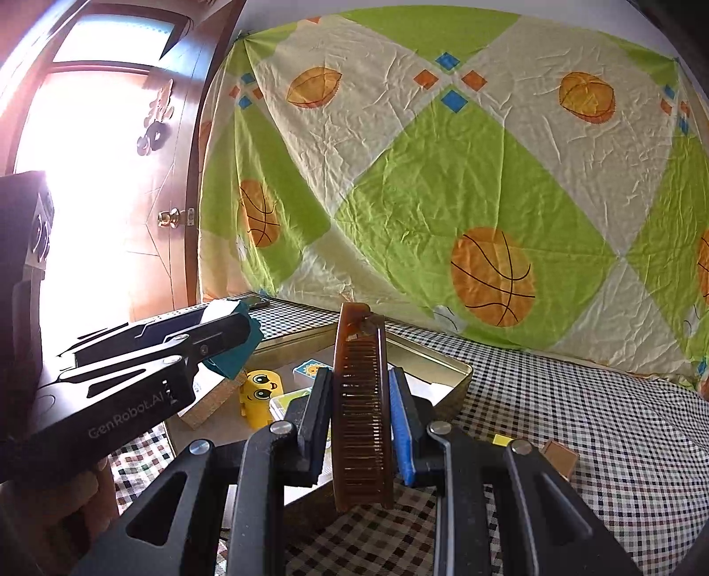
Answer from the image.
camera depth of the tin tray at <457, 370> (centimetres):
29.2
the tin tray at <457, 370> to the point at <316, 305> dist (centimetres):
37.0
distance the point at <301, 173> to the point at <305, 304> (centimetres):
29.0
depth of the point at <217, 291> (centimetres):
71.4
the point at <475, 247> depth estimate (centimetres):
41.0
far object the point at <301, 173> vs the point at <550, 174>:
point at <301, 173>
